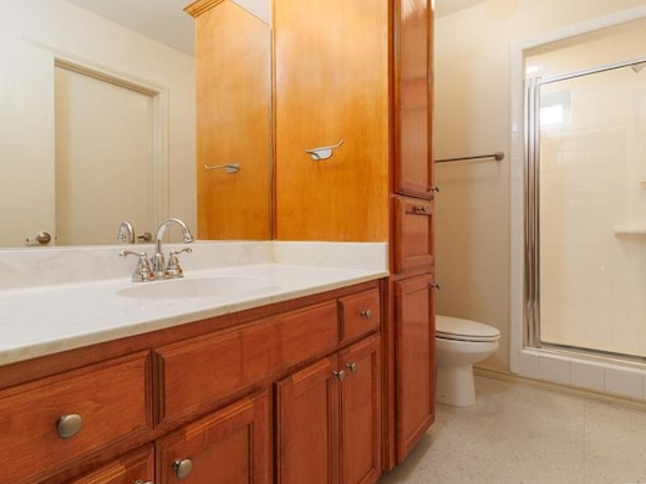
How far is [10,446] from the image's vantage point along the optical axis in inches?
15.8

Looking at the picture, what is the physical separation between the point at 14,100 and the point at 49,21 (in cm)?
25

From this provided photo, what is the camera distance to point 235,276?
120cm

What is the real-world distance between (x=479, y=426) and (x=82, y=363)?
5.99 feet

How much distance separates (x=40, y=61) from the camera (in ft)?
2.98

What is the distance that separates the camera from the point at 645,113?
7.15ft

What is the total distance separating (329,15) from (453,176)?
140cm

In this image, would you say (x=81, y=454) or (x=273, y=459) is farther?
(x=273, y=459)

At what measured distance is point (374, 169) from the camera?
1304mm

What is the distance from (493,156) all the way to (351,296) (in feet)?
5.42

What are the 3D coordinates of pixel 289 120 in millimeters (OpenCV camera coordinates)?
(-147, -520, 1537)

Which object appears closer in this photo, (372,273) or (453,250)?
(372,273)

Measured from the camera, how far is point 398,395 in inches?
51.7

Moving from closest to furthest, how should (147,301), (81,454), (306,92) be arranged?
(81,454) → (147,301) → (306,92)

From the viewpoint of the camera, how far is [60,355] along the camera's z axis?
0.45m

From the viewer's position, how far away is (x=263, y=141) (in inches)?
62.0

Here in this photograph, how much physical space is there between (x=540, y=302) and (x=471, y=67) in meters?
1.54

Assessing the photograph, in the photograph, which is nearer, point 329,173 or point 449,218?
point 329,173

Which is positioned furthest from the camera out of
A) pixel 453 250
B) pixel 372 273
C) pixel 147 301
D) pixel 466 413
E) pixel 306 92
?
pixel 453 250

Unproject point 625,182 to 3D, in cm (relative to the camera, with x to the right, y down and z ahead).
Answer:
(183, -36, 234)

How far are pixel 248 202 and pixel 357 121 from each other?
556 mm

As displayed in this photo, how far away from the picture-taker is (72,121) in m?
0.99

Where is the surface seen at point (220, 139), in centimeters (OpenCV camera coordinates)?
(-42, -42, 147)
